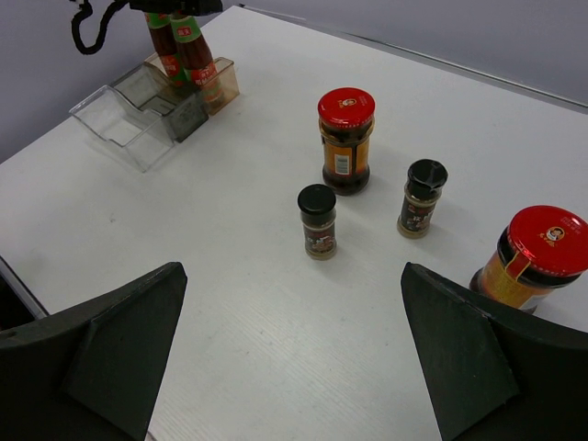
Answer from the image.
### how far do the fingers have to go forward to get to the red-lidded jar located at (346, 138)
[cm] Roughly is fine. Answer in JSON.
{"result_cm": 26}

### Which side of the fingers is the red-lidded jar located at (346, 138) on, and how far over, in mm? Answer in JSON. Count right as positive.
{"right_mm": 62}

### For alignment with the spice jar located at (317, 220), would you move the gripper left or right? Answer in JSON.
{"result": "right"}

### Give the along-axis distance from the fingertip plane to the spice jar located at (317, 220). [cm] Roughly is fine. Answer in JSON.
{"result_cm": 17}

